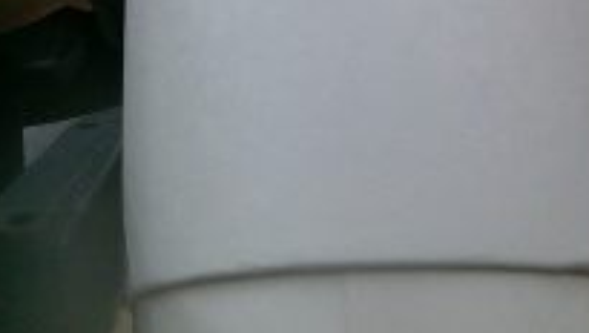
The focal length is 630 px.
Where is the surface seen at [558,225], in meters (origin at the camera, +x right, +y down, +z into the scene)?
(0.025, 0.006, 0.059)

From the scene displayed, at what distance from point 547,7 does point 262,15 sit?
0.029m

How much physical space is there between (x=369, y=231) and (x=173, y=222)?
20mm

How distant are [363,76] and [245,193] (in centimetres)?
1.6

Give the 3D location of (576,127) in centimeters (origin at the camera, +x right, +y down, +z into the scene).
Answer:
(2.8, -0.4, 6.2)

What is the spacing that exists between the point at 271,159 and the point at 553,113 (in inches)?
1.11

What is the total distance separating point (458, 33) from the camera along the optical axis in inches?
2.33

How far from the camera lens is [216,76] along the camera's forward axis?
6.2cm

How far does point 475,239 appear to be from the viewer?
5.7cm

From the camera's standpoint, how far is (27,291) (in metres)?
0.063

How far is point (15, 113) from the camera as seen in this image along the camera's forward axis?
15.64 inches

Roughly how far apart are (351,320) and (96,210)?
0.108 ft

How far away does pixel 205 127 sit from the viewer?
0.062 metres

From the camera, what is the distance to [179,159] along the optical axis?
6.3 centimetres

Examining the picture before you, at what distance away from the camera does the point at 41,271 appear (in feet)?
0.208

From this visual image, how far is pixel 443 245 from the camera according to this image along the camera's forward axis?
0.056 meters

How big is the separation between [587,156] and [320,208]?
28 millimetres

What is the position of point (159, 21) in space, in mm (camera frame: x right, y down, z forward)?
(-15, -16, 67)
